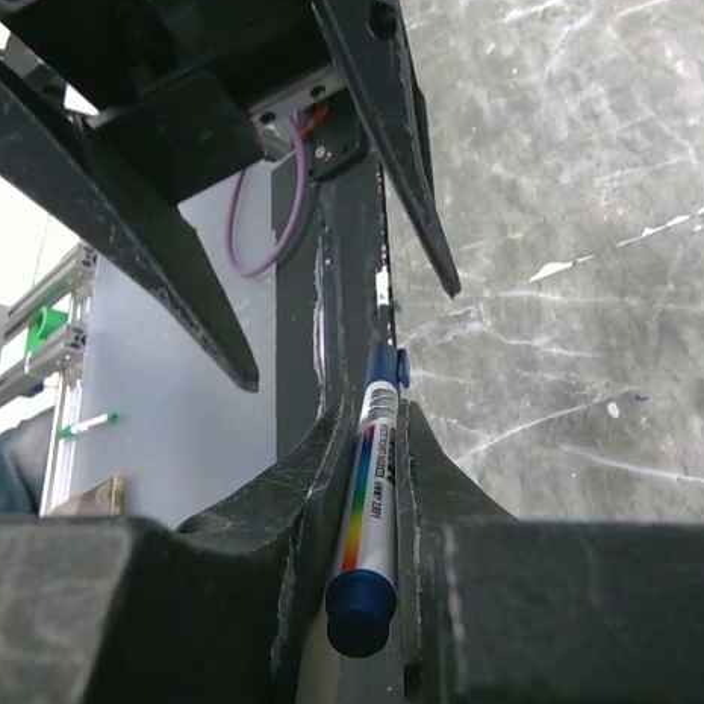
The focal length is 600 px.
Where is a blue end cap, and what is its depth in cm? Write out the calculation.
Pixel: (361, 595)
Endpoints: (361, 570), (361, 657)
Span in pixels = 657 - 570 = 87 px
Real span ≈ 1.3 cm
Distance = focal length · real span / span in pixels = 600 · 1.3 / 87 = 9.0 cm
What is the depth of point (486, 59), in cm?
40.7
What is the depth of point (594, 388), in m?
0.300
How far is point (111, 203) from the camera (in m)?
0.158
